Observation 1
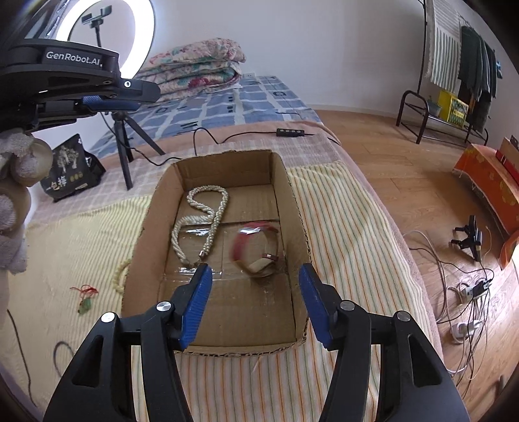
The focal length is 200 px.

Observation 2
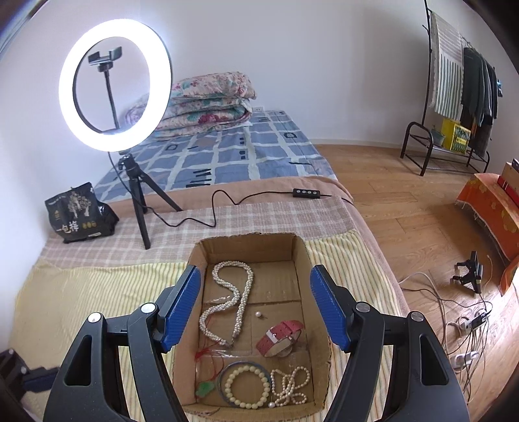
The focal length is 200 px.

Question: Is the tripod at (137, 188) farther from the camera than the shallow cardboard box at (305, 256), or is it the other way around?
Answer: The tripod.

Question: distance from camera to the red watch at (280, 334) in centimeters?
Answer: 19 centimetres.

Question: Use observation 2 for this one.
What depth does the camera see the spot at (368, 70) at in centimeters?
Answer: 110 centimetres.

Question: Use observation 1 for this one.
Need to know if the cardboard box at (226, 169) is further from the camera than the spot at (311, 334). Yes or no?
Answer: Yes.

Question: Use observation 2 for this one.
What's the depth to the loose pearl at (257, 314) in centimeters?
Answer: 27 centimetres.

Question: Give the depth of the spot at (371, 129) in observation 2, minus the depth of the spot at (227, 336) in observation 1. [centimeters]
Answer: 129 centimetres.

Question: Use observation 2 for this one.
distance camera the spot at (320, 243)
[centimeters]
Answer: 36 centimetres.

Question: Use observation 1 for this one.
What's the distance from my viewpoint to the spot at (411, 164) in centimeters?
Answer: 92 centimetres.

